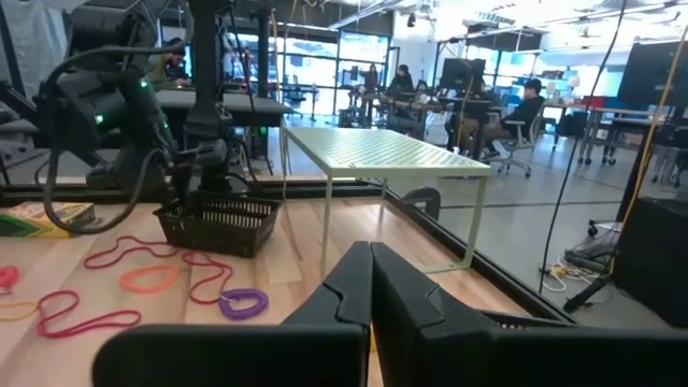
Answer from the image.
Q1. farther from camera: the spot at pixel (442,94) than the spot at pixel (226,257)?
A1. yes

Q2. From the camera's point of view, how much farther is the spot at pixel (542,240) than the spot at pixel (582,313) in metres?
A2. I'd say 0.92m.

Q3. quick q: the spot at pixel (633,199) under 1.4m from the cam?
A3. no

